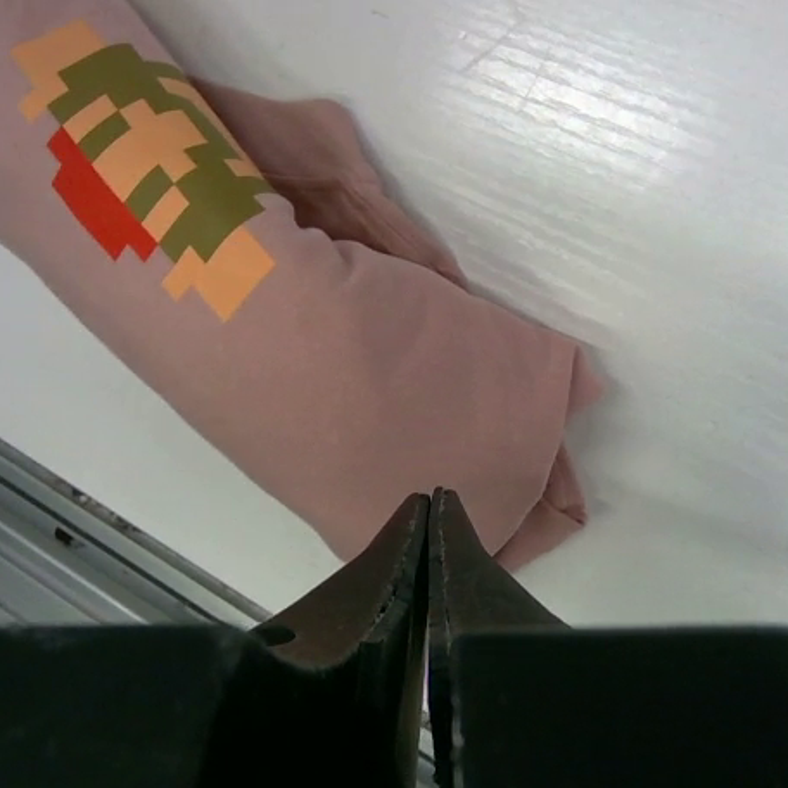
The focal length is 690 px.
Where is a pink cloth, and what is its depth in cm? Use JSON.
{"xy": [292, 315], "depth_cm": 17.1}
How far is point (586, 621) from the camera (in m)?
0.221
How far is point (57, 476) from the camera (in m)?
0.292
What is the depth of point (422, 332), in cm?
17.6
